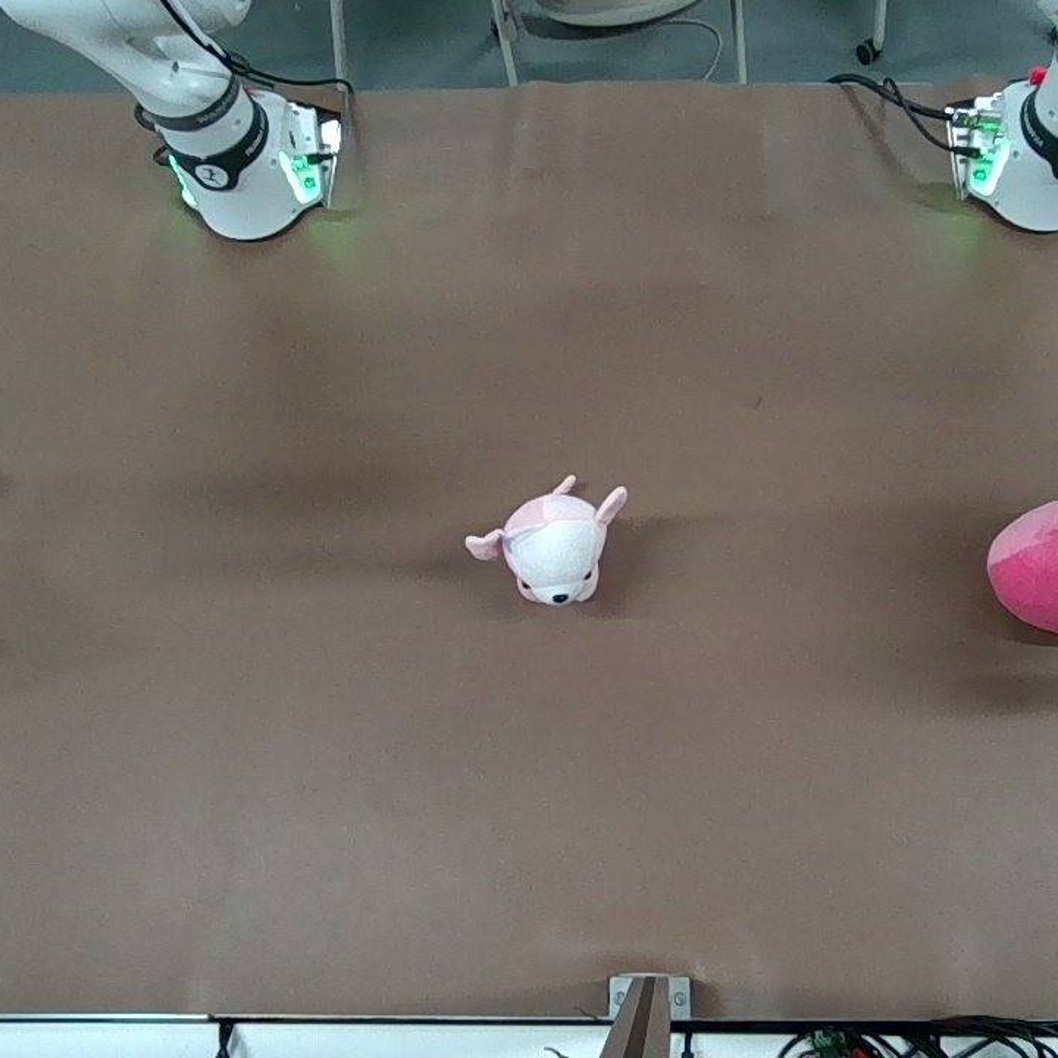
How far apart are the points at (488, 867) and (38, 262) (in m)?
0.993
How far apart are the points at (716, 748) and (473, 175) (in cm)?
83.6
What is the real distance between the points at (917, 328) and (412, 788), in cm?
82.3
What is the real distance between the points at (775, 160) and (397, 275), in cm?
53.1
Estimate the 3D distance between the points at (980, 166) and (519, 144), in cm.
62.2
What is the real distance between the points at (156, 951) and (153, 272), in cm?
83.5
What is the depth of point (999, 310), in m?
1.236
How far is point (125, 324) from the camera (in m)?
1.248
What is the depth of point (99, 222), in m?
1.308
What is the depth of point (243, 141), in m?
1.175
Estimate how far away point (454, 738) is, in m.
1.059
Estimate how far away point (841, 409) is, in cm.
119.2
